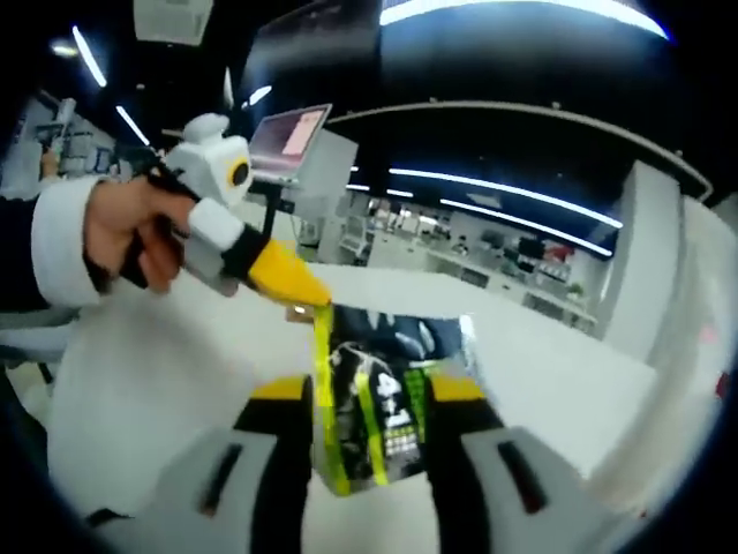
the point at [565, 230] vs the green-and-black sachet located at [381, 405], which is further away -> the point at [565, 230]
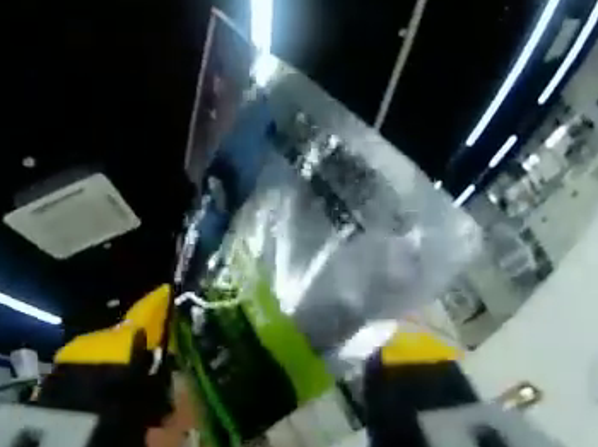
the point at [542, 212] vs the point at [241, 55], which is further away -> the point at [542, 212]
